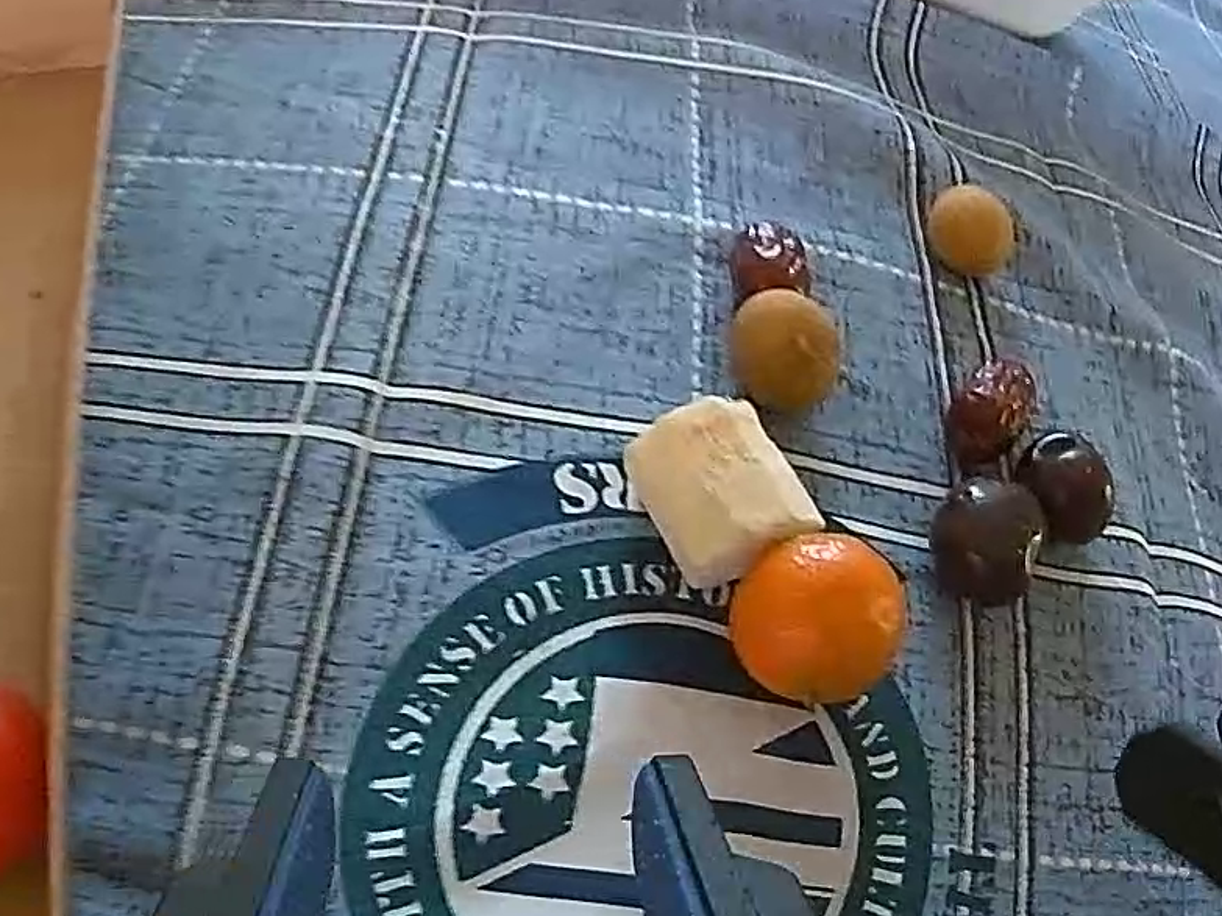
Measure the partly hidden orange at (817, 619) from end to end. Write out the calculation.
True size ≈ 3.2 cm
Edges: (817, 532), (817, 702)
Size in the image = 702 − 532 = 170 px
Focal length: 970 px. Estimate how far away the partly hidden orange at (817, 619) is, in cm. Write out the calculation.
Depth = focal length × true size / size in the image = 970 × 3.2 / 170 = 18.3 cm
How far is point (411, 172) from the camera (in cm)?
24.4
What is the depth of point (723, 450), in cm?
18.1
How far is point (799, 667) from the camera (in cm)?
16.8
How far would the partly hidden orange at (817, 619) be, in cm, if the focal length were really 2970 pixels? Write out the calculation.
Depth = focal length × true size / size in the image = 2970 × 3.2 / 170 = 55.9 cm
